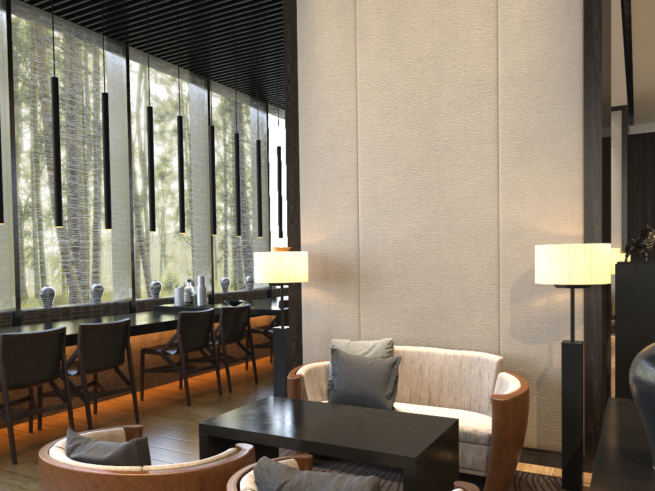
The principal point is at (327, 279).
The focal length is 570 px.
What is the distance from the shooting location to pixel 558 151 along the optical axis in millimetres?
3322

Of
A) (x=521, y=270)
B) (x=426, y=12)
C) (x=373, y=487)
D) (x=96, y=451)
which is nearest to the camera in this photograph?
(x=373, y=487)

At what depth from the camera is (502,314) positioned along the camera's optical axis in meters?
3.51

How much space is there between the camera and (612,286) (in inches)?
440

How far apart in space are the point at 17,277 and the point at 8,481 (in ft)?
9.84

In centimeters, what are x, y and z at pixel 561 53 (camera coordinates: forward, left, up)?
(330, -136, 131)

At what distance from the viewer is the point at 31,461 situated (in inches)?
143

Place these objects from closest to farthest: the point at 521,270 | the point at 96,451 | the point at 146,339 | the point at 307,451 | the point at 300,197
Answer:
the point at 96,451, the point at 307,451, the point at 521,270, the point at 300,197, the point at 146,339

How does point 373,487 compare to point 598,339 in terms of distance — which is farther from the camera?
point 598,339

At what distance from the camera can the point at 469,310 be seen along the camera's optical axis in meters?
3.61

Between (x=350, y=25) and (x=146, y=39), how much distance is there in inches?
150

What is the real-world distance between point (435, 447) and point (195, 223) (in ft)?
21.1

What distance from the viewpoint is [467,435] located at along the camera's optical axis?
9.87ft

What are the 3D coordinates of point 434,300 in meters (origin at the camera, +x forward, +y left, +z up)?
(3.72, -0.70, -0.14)

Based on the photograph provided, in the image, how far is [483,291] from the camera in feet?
11.7

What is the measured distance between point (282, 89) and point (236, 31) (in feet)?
7.53

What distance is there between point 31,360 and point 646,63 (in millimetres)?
9877

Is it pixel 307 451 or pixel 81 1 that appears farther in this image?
pixel 81 1

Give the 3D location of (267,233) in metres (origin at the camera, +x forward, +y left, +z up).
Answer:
(9.63, 1.03, 0.77)

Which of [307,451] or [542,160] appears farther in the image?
[542,160]

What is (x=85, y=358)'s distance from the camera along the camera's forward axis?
13.7ft

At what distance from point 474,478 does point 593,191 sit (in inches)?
69.6

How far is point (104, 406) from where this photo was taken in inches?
196
